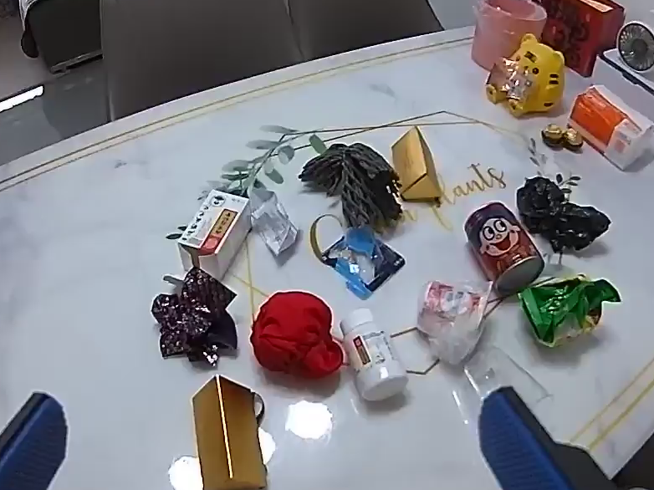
1. At which pixel can you see the green wrapper, and how far away, in cm? If something is missing from the image, reply 'unknown'.
(570, 310), 43.6 cm
2. Point to a red crumpled ball, then give the depth in cm. If something is missing from the image, reply 'unknown'.
(296, 335), 44.3 cm
3. Where in the image do you see a white pill bottle, and how far from the camera (in cm)? If something is missing from the image, reply 'unknown'.
(378, 352), 44.1 cm
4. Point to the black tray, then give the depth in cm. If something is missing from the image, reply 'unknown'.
unknown
5. What's the range from the camera to the gold box at (229, 448)? If something is missing from the image, reply 'unknown'.
39.0 cm.
